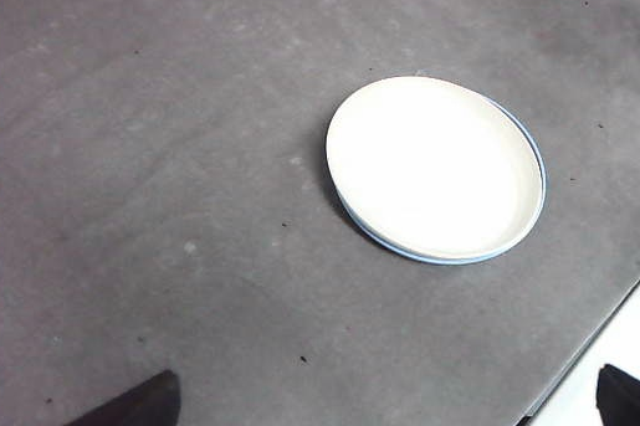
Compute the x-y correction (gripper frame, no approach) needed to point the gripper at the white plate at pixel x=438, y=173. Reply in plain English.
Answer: Shift 1.7 inches to the right and 1.9 inches down.
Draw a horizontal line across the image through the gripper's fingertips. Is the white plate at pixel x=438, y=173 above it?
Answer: Yes.
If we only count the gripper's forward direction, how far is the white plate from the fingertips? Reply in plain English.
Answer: Something like 16.4 inches.
